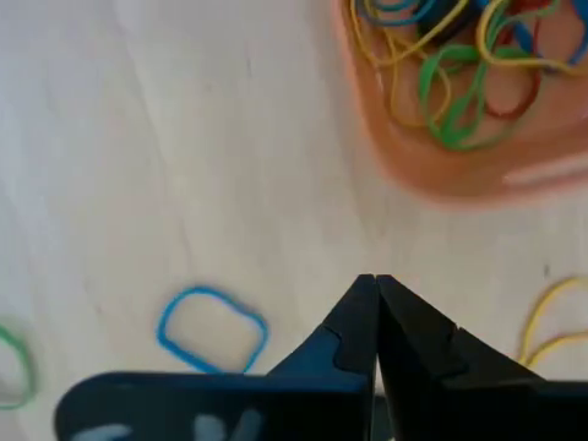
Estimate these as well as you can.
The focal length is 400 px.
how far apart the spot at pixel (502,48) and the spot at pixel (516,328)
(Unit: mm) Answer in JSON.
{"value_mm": 146}
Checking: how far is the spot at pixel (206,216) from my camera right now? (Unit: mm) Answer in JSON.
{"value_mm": 219}
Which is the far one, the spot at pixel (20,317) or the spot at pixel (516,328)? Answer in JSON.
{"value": "spot at pixel (20,317)"}
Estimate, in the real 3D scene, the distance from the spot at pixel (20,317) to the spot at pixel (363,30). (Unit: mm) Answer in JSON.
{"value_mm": 250}
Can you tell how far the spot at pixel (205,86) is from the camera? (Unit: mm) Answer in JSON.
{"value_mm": 209}
